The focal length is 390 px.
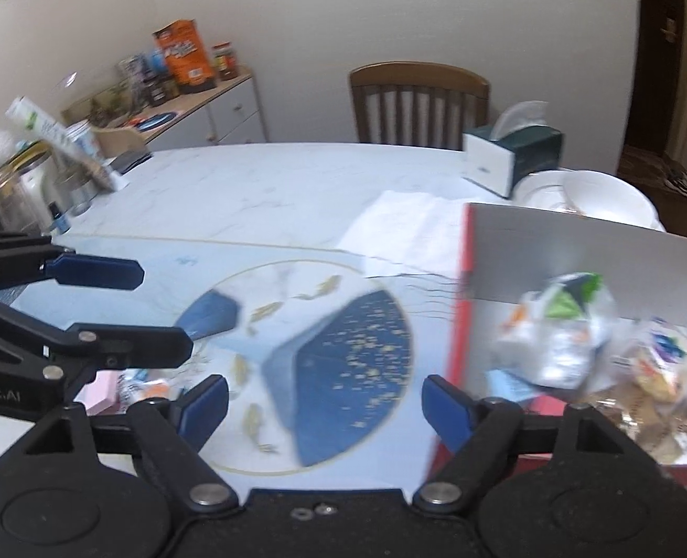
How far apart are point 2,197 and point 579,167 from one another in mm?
1543

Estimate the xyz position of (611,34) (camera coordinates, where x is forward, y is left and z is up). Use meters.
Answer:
(0.793, -0.817, 0.741)

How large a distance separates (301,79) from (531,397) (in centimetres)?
125.9

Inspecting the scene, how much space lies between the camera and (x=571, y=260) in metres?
0.306

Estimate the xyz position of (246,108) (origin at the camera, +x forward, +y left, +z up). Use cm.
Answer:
(122.7, 32.9, 58.9)

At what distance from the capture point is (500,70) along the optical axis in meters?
1.012

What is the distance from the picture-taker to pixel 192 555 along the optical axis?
0.040m

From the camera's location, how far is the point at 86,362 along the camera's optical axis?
110 mm

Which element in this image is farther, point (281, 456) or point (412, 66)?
point (412, 66)

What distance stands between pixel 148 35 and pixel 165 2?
15.5 centimetres

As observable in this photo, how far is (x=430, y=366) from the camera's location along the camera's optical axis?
32.1cm

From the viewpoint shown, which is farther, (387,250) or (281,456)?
(387,250)

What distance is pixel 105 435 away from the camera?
0.236ft

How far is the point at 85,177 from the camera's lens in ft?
2.098

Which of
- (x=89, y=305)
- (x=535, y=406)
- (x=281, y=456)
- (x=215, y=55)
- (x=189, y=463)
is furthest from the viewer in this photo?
(x=215, y=55)

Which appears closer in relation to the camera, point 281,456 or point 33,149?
point 281,456

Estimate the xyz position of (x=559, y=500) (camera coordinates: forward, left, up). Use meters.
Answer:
(0.048, -0.035, -0.035)

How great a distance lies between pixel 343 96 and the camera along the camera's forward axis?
122.0 centimetres

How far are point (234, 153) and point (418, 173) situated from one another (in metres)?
0.360

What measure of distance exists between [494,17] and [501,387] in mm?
1118

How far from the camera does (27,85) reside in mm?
671

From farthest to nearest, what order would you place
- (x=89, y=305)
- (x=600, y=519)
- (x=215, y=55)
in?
(x=215, y=55) > (x=89, y=305) > (x=600, y=519)

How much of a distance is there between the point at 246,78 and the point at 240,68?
0.076 metres
